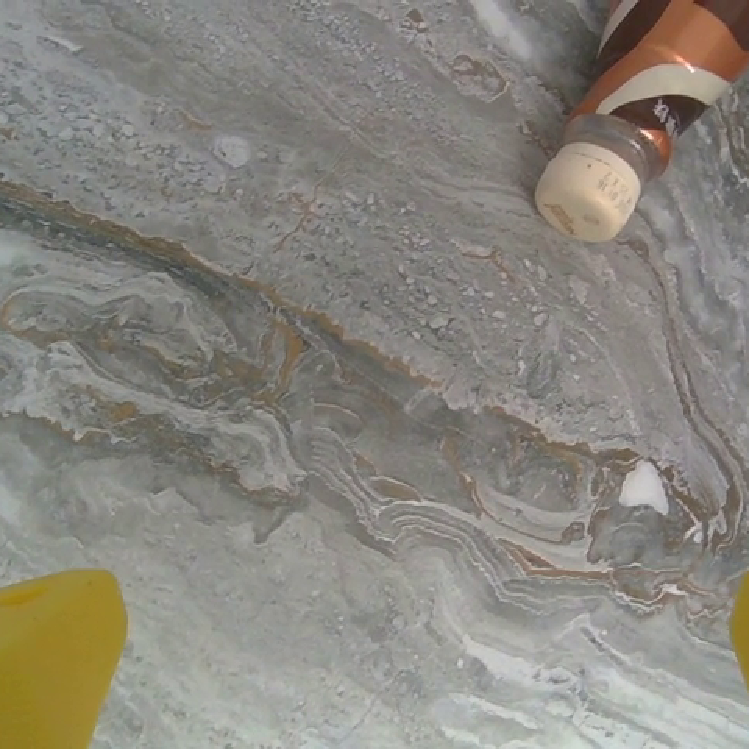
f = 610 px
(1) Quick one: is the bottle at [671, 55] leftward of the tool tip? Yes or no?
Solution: No.
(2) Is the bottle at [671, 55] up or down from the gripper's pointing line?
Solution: Up.
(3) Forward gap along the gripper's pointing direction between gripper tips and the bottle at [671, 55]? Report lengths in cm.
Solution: Approx. 15.5 centimeters.
